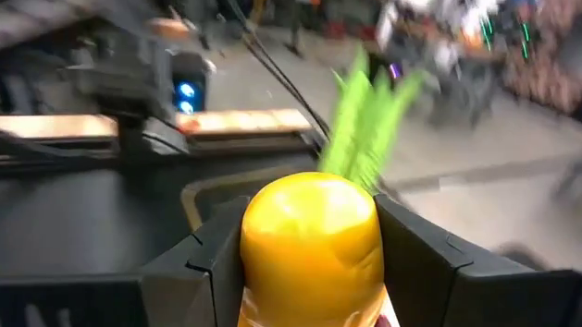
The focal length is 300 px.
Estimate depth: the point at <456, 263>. 0.06 metres.
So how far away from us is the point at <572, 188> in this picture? 2.55 metres.
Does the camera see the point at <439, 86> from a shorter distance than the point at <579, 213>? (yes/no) No.
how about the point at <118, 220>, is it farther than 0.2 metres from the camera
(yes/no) Yes.
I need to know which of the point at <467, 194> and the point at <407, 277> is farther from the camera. The point at <467, 194>.
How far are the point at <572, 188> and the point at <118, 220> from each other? 3.40 metres.
